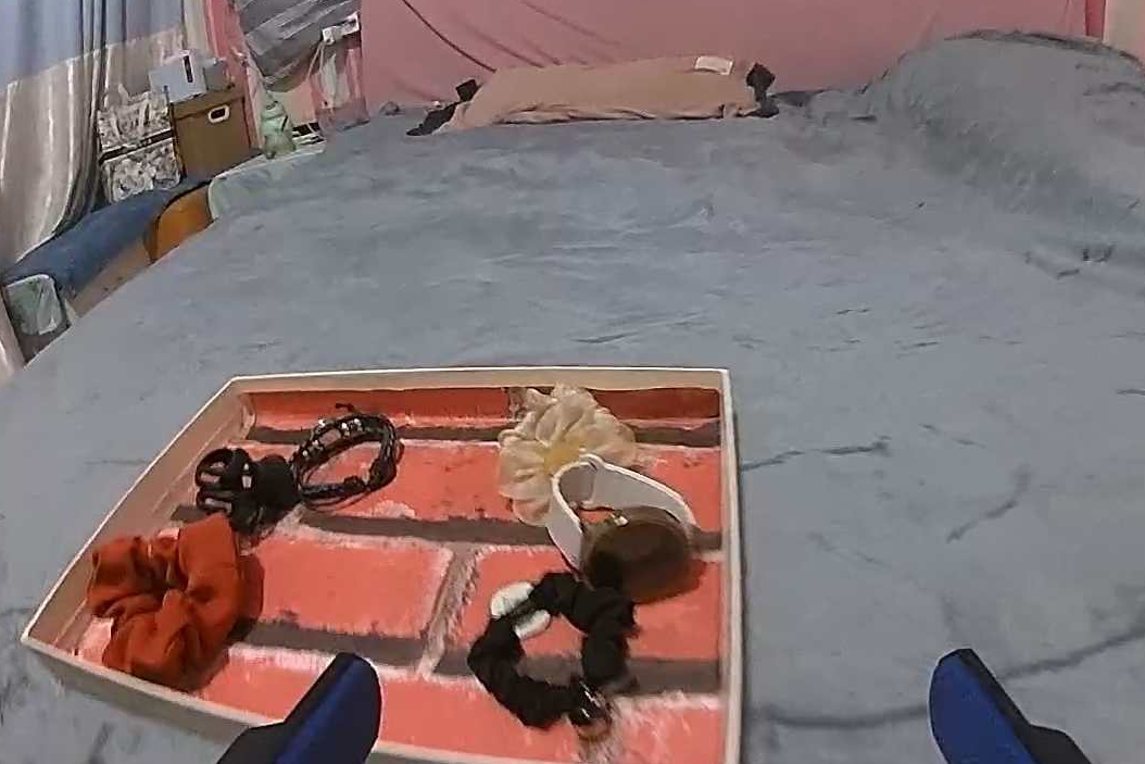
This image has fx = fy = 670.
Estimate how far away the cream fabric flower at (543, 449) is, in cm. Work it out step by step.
Physical span ~ 6.5 cm
Edge pixels: (497, 479), (607, 410)
Span in the image = sqrt((607 - 497)**2 + (479 - 410)**2) = 130 px
Distance from the camera = focal length * physical span / span in the image = 670 * 6.5 / 130 = 33.5 cm
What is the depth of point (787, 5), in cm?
135.8
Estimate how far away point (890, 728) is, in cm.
22.7
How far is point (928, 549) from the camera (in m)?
0.299
